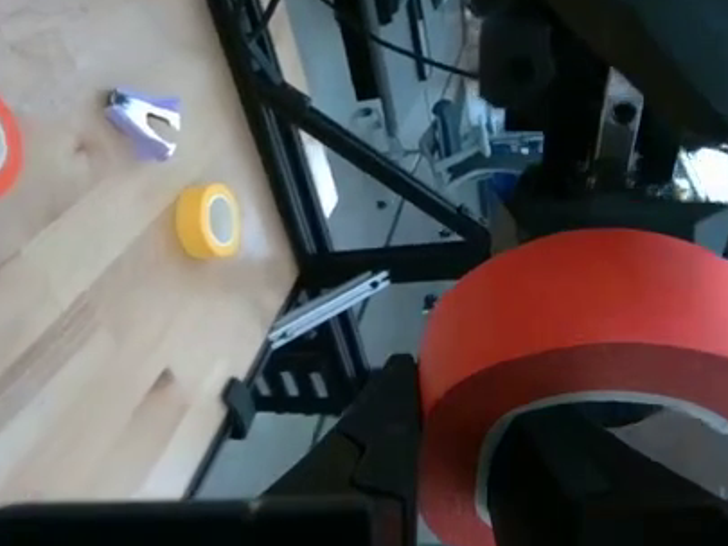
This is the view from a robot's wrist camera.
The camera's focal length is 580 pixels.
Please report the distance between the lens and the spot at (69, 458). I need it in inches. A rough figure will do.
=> approx. 14 inches
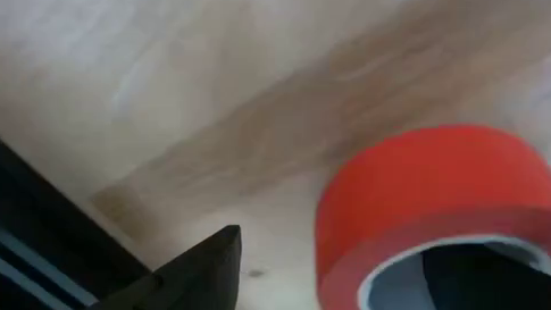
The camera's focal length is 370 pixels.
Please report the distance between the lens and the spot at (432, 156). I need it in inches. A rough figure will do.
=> approx. 3 inches
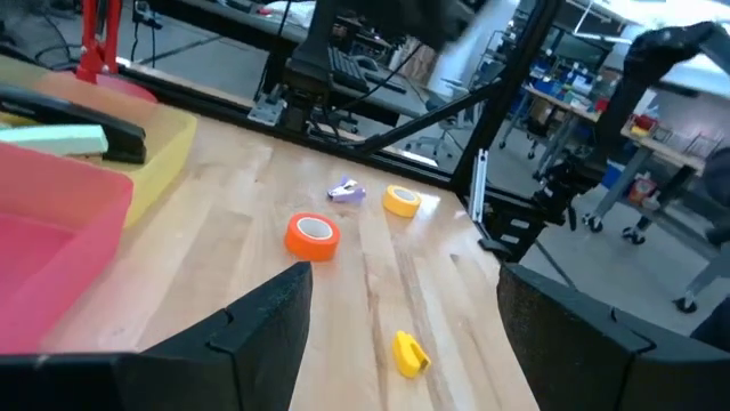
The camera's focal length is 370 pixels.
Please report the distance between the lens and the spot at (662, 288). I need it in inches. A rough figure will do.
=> approx. 121 inches
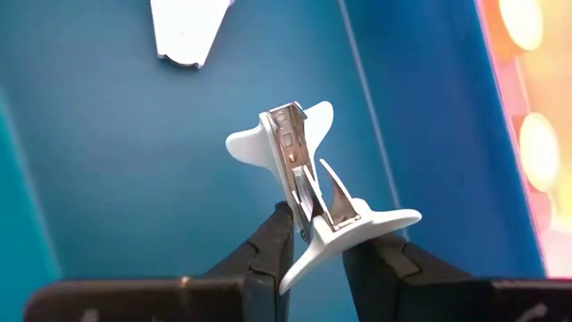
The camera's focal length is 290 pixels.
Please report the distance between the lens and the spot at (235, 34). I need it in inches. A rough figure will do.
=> approx. 6 inches
